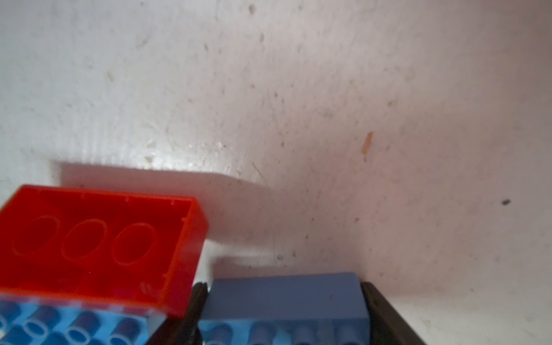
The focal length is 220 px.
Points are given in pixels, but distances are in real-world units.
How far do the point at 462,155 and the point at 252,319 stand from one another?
0.297 feet

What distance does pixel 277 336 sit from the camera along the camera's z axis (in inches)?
3.22

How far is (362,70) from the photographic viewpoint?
67 mm

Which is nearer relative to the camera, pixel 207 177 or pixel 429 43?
pixel 429 43

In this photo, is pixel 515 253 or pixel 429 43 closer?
pixel 429 43

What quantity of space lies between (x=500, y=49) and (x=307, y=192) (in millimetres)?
70

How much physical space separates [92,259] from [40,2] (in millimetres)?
74

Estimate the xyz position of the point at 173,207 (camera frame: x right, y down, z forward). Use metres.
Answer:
(-0.035, 0.011, 0.076)

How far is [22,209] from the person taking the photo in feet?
0.239

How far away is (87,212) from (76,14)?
5.9 cm

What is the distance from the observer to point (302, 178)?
81 millimetres

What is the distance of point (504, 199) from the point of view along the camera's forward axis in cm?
7.8

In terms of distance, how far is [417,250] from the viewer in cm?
8.8

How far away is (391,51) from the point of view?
0.065m

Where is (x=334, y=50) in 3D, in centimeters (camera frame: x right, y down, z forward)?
(1.7, -3.4, 6.6)

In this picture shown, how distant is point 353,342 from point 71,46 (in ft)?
0.437

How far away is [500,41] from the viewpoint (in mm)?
62

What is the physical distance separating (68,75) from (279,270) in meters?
0.102

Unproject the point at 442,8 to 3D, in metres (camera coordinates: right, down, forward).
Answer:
(0.046, -0.043, 0.060)

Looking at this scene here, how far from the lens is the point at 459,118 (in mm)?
70

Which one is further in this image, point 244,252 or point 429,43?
point 244,252
